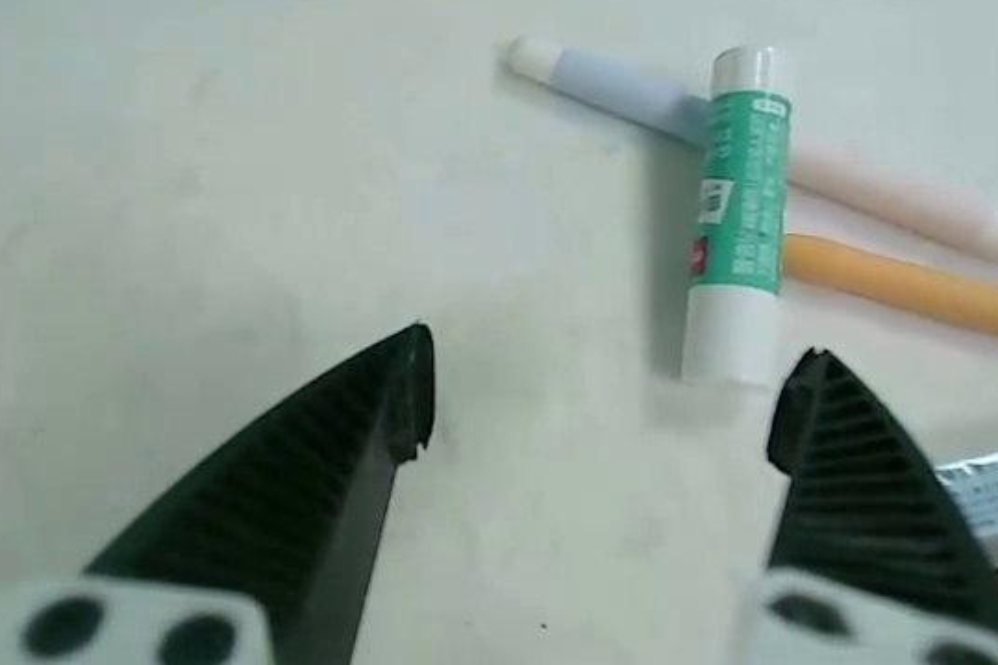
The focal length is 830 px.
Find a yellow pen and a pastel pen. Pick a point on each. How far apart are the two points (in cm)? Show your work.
Yellow pen: pixel (924, 289), depth ~ 20.7 cm
Pastel pen: pixel (610, 95), depth ~ 23.5 cm
Gap across the image ~ 9.0 cm
Depth gap = 23.5 - 20.7 = 2.8 cm
Distance = sqrt(gap across the image**2 + depth gap**2) = sqrt(9.0**2 + 2.8**2) = 9.4 cm
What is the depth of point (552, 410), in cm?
20.2
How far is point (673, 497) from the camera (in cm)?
19.3
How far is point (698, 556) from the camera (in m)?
0.186
